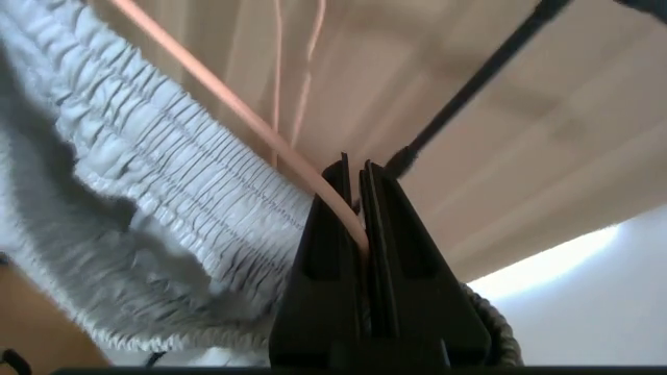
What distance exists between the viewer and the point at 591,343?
2.635ft

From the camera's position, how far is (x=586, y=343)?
2.671 ft

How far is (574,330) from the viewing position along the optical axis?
84.1 centimetres
